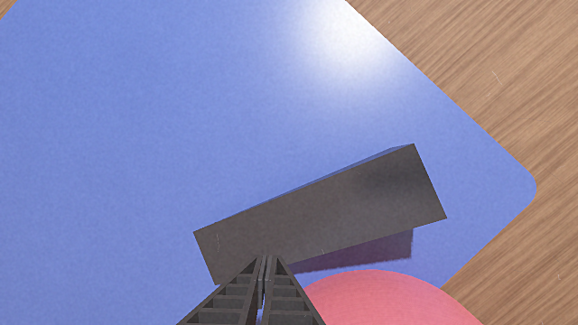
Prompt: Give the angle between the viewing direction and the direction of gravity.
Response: about 6°

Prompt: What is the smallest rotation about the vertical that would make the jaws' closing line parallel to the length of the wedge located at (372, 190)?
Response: about 25°

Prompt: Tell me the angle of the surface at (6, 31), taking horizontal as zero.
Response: about 0°

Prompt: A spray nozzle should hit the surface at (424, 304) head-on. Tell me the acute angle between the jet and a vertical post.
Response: about 88°

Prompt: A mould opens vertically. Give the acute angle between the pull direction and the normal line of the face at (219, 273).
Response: about 21°

